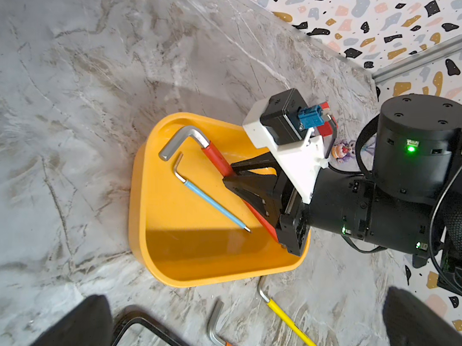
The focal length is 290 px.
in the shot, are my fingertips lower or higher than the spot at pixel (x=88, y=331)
Higher.
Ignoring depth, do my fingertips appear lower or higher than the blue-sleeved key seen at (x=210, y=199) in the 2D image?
Lower.
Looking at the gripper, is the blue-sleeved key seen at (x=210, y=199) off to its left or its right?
Left.
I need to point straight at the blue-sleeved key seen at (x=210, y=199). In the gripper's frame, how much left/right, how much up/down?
Left: 0.048 metres, down: 0.136 metres.
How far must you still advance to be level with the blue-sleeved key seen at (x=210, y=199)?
About 0.235 metres.
